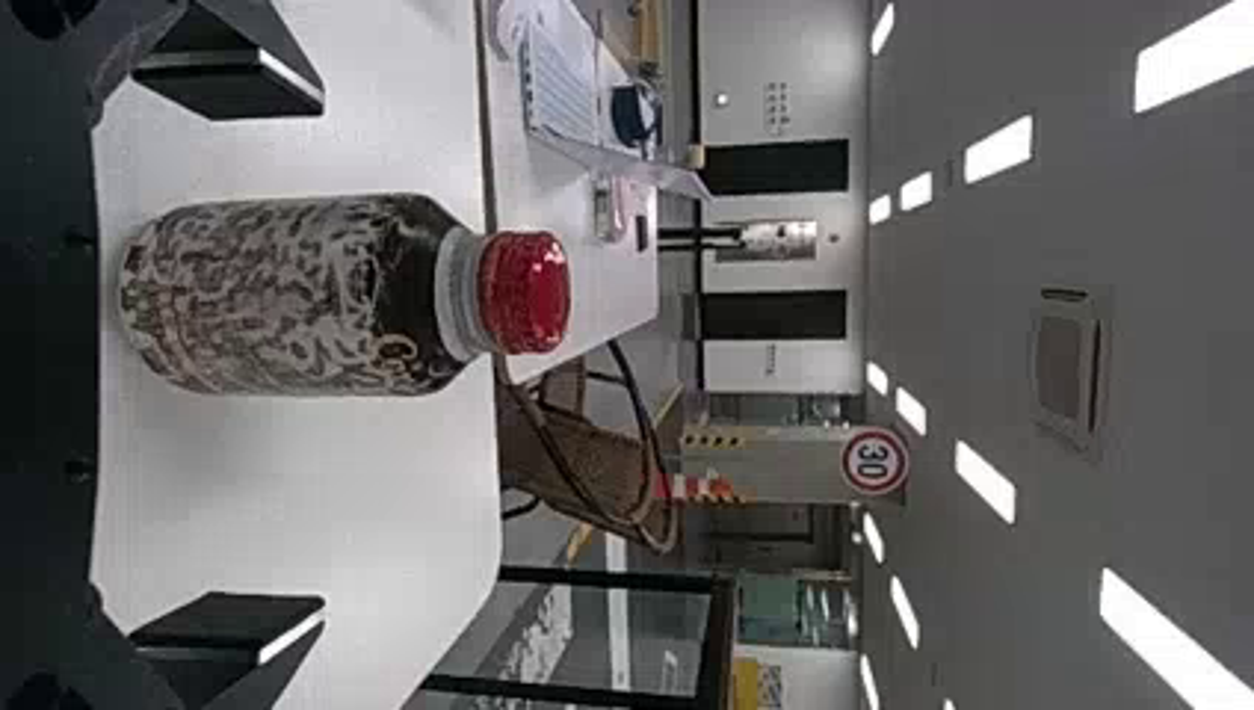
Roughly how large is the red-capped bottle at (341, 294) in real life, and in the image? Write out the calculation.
True size ≈ 13.6 cm
Edge pixels: (119, 294), (569, 294)
Size in the image = 569 - 119 = 450 px
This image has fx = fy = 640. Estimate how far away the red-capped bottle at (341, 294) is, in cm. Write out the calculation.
Depth = focal length * true size / size in the image = 640 * 13.6 / 450 = 19.3 cm
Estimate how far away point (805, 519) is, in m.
7.920
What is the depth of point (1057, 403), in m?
3.418
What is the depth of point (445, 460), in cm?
41.2
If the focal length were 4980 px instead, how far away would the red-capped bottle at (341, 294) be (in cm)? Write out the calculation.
Depth = focal length * true size / size in the image = 4980 * 13.6 / 450 = 150.5 cm
